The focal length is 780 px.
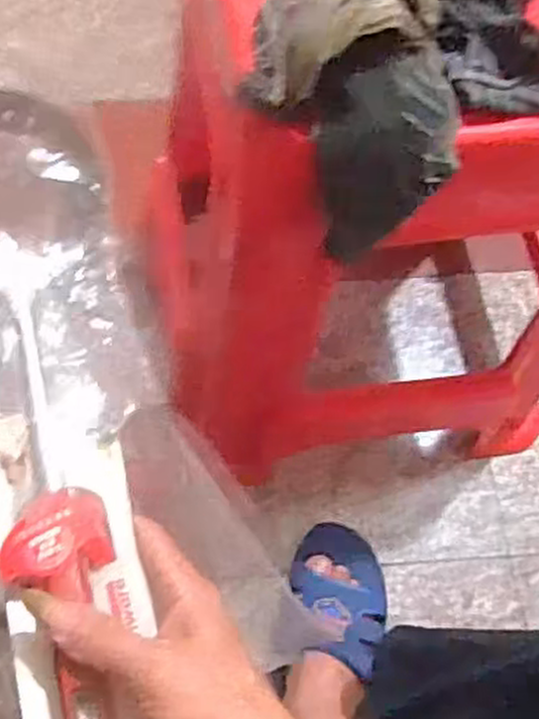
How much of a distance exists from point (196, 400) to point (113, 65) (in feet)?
1.864

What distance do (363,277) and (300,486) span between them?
26.9cm

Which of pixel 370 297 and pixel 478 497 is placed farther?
pixel 370 297

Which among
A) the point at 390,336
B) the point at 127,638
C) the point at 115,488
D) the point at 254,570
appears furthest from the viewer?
the point at 390,336

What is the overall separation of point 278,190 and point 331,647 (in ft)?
1.530

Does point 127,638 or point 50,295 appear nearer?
point 127,638

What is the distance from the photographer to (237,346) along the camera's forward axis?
26.37 inches

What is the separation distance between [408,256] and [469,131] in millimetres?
495

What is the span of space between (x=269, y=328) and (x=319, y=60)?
0.282 metres

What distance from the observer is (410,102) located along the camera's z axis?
415mm

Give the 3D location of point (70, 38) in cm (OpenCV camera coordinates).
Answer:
(-27.7, -44.7, 106.6)

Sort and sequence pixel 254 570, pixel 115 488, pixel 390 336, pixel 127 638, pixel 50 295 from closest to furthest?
pixel 127 638, pixel 115 488, pixel 50 295, pixel 254 570, pixel 390 336

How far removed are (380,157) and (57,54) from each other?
77.2cm

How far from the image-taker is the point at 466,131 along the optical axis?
0.455m

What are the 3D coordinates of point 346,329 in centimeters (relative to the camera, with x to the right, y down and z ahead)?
(9.2, -3.8, 95.4)

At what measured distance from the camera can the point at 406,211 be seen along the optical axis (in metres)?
0.451

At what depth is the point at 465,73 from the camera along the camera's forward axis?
17.48 inches

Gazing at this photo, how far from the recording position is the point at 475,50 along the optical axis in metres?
0.443

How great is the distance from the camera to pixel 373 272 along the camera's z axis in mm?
951

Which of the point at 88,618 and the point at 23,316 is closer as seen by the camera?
the point at 88,618

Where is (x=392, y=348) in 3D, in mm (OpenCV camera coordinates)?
(142, -14, 917)

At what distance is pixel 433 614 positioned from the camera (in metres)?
0.808

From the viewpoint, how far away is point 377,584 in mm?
795
